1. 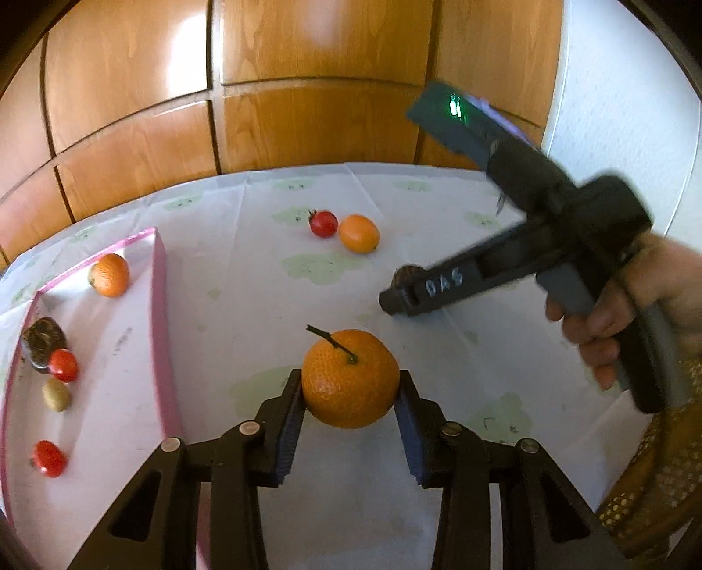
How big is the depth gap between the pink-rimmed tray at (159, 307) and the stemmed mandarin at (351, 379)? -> 2.7 in
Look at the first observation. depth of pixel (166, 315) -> 6.9 in
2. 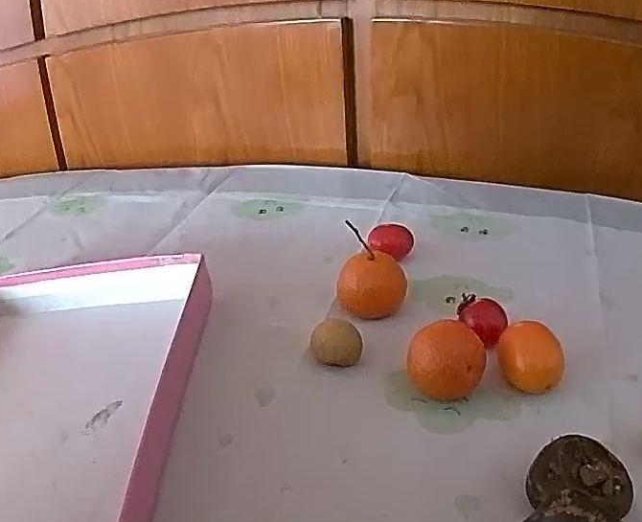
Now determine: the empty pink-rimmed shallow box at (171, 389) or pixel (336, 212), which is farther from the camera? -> Pixel (336, 212)
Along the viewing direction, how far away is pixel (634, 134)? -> 18.5 in
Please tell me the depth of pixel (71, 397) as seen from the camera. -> 11.7 in
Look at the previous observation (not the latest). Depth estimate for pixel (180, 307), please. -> 7.3 in
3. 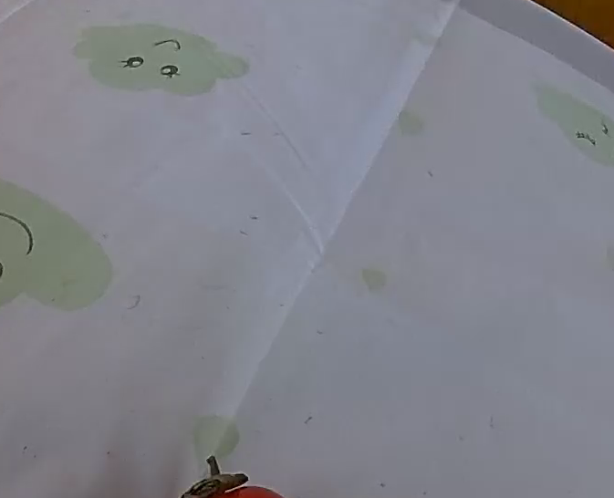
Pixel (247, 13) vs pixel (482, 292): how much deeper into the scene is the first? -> 2.5 in
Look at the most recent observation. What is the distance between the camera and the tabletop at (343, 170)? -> 7.1 in
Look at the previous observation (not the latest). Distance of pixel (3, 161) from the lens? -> 28.0 in
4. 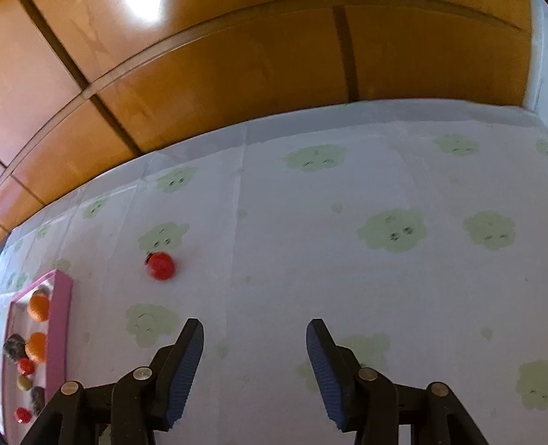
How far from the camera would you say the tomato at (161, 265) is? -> 8.6 in
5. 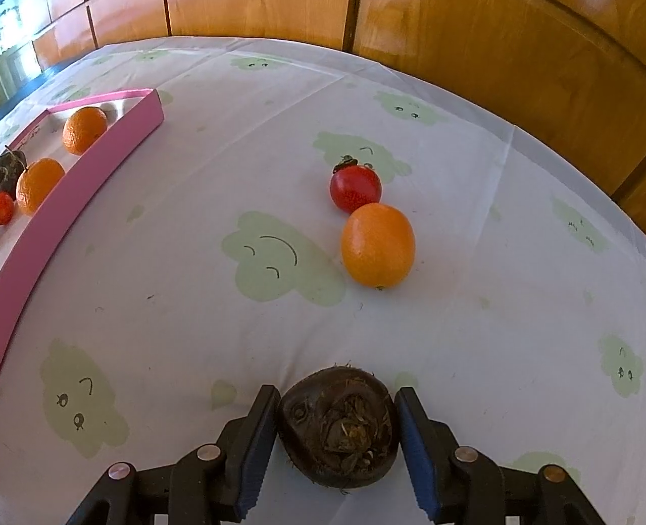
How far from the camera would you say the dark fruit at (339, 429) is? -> 3.4 in
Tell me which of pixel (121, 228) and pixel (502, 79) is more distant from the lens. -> Pixel (502, 79)
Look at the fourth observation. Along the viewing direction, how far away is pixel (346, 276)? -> 7.4 in
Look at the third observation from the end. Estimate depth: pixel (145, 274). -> 5.7 in
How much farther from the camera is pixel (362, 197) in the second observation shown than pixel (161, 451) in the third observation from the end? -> 14.7 in
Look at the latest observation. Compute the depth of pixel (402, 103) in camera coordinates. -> 9.8 in
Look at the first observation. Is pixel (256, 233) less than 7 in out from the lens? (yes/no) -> No
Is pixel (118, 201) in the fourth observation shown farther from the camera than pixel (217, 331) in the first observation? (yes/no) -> Yes
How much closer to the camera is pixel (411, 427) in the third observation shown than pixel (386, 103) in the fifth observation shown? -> 4.3 in
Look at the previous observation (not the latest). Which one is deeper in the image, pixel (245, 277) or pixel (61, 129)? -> Pixel (61, 129)
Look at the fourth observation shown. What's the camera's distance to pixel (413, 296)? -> 6.5 in
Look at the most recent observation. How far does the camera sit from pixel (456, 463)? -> 2.5 in
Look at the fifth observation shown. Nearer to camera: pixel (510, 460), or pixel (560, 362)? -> Pixel (510, 460)
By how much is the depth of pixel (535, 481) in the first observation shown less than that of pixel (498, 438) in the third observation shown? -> 3.5 in
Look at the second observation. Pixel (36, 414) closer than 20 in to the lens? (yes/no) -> Yes
